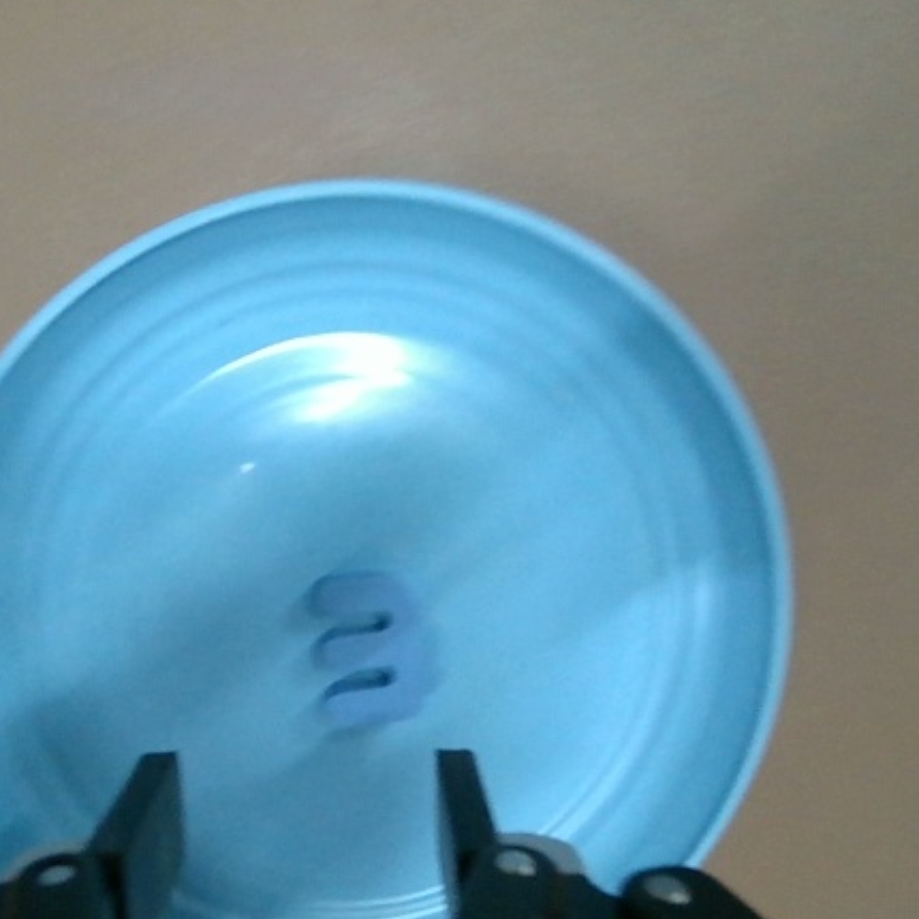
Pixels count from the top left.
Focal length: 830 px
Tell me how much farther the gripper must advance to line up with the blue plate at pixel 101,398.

roughly 29 mm

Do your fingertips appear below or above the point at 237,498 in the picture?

below

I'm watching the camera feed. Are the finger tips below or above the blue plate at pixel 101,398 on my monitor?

below

